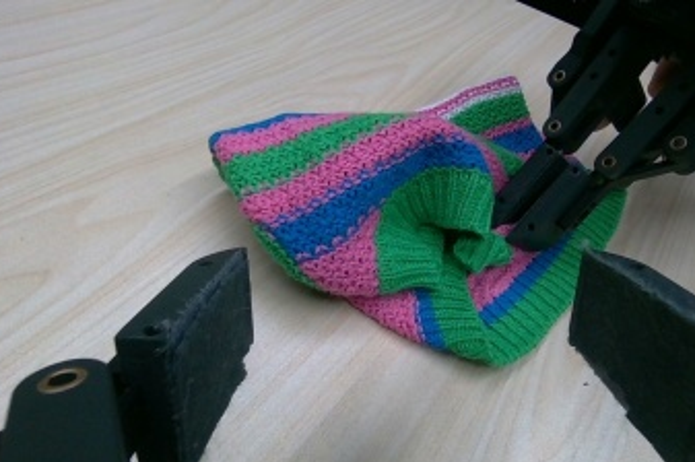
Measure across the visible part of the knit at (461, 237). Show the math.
Real span ≈ 11.7 cm
Edge pixels: (340, 114), (549, 327)
Span in pixels = sqrt((549 - 340)^2 + (327 - 114)^2) = 298 px
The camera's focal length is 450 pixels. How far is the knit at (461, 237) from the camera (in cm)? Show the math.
Depth = focal length * real span / span in pixels = 450 * 11.7 / 298 = 17.7 cm
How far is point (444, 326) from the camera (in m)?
0.163
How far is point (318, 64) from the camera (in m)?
0.280
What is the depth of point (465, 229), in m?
0.171
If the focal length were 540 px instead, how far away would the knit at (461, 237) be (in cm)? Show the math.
Depth = focal length * real span / span in pixels = 540 * 11.7 / 298 = 21.2 cm
